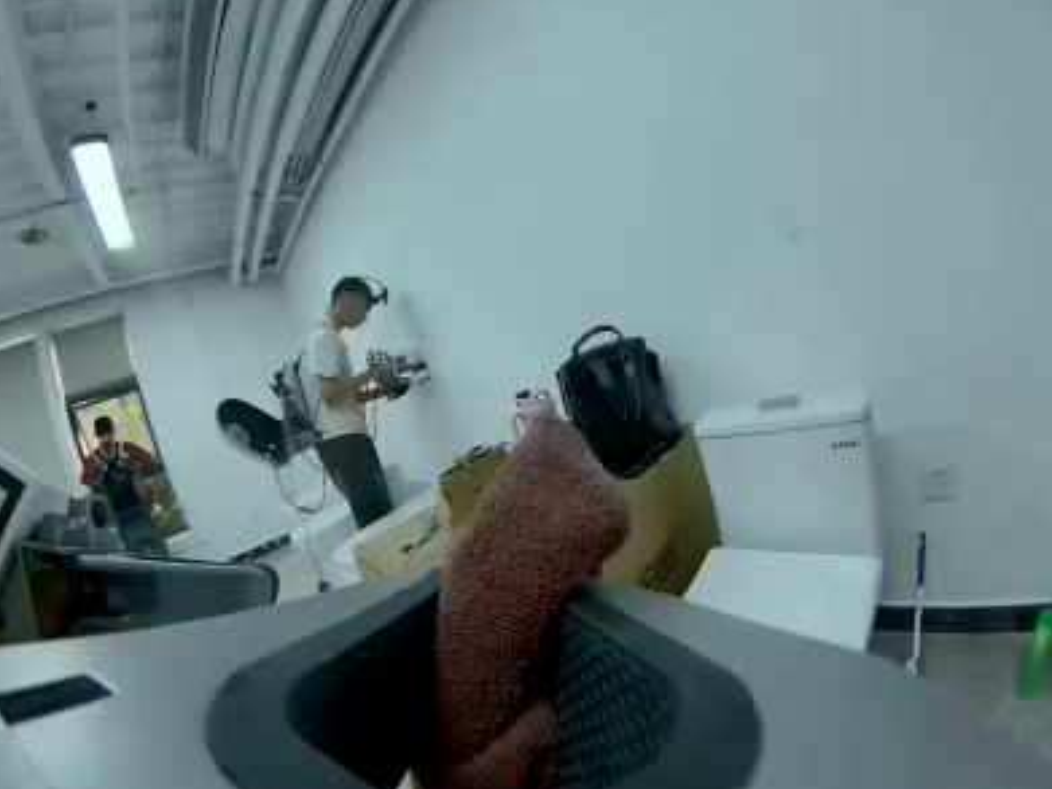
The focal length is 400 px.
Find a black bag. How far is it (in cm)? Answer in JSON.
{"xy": [612, 386], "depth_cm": 96.5}
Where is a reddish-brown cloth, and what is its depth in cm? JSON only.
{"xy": [552, 515], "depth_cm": 9.2}
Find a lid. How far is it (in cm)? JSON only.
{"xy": [784, 410], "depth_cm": 69.6}
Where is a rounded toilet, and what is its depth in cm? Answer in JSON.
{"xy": [792, 472], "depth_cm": 68.6}
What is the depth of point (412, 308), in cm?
199.9
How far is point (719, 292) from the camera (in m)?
0.92
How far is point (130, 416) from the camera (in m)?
2.90
